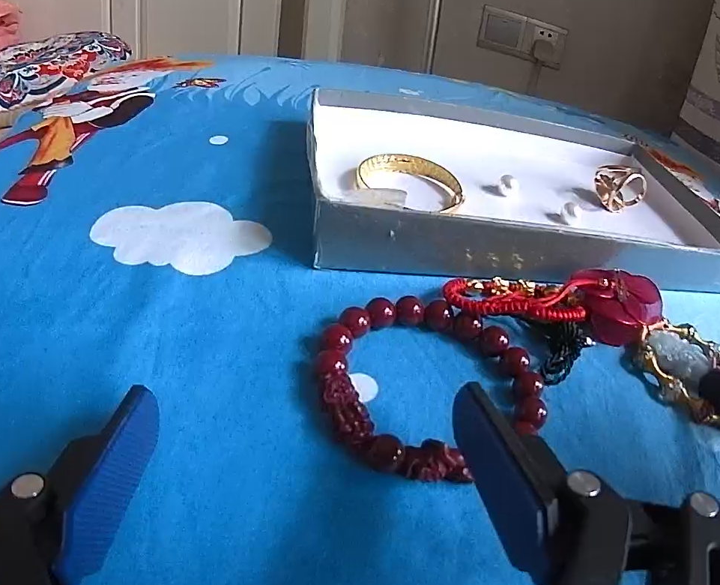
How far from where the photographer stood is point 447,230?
0.190m

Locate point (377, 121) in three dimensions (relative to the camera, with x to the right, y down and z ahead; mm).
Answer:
(14, -122, 318)

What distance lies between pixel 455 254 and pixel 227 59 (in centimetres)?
39.1

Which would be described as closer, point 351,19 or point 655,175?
point 655,175

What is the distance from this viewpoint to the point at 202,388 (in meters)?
0.143

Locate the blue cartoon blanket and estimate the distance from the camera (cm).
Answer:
(159, 364), 14.7 cm

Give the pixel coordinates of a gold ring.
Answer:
(620, 187)

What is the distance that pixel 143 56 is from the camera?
2.759 feet

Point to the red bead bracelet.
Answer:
(428, 386)

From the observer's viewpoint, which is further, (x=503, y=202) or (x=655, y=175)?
(x=655, y=175)

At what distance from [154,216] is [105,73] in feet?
1.039

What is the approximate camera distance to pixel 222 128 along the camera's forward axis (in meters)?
0.312

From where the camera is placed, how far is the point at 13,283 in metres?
0.161

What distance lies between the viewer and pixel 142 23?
0.794m

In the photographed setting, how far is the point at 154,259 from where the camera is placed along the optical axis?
0.620 ft

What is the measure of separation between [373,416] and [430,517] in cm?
3.9

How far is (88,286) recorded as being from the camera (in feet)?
0.553

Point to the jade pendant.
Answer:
(679, 358)

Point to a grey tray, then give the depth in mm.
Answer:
(459, 244), 195 mm

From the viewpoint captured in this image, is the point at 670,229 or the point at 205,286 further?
the point at 670,229

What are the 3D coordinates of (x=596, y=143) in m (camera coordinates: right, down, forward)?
(0.209, -0.125, 0.351)

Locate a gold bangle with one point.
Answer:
(410,181)

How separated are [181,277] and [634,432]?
19.6 cm
